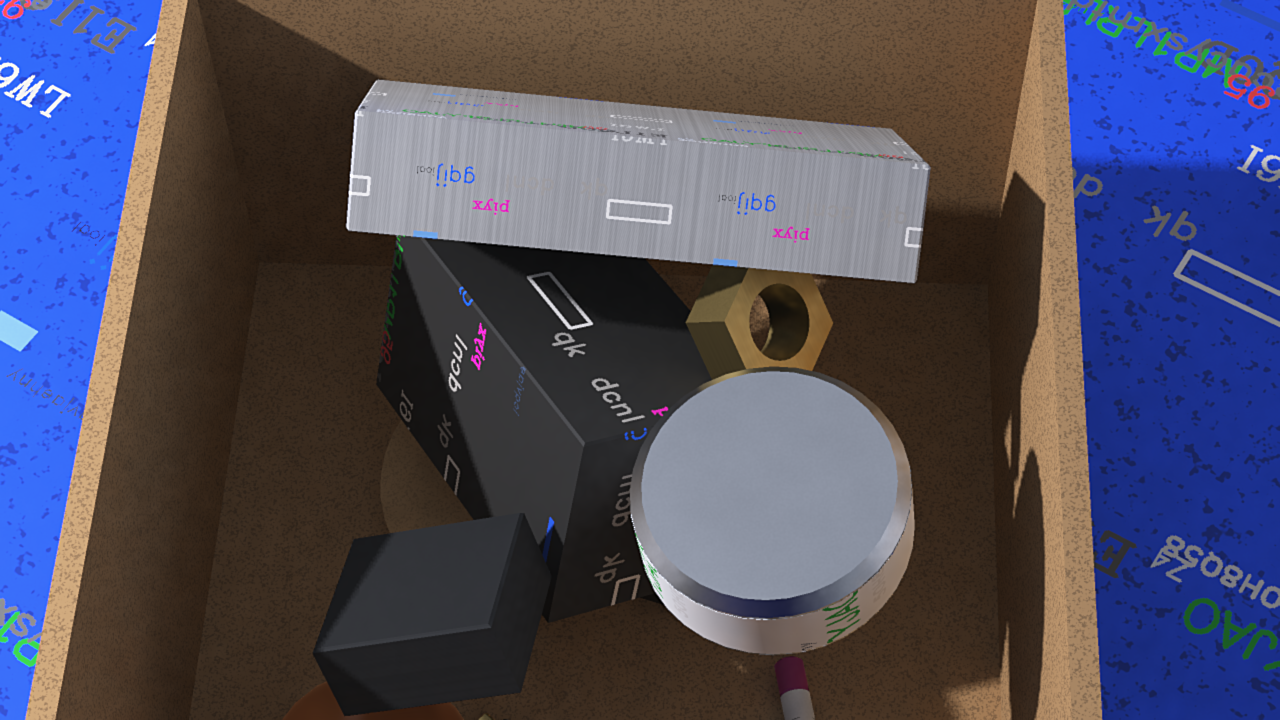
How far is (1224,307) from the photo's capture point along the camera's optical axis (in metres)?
1.002

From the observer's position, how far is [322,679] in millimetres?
917

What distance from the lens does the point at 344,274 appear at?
101.2cm

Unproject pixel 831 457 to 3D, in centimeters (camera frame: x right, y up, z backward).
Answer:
(5.7, -2.9, -78.1)

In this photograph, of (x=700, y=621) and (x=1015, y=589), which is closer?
(x=700, y=621)

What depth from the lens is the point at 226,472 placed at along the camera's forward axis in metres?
0.963

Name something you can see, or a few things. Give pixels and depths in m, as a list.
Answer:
- block (434, 615): 0.793 m
- box (539, 393): 0.820 m

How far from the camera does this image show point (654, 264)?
1004 millimetres

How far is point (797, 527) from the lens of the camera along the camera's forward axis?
2.530 ft

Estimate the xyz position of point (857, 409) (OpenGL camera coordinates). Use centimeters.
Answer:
(6.6, -1.5, -78.9)

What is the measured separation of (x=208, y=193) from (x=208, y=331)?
4.9 cm

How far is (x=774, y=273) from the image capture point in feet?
2.709

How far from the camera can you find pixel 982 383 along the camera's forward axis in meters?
0.981

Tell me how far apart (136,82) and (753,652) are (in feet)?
1.391

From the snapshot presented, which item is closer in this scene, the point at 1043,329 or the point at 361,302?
the point at 1043,329

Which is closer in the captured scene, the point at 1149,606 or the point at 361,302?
the point at 1149,606

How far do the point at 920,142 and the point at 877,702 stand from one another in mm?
200

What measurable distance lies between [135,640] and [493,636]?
12.3 centimetres
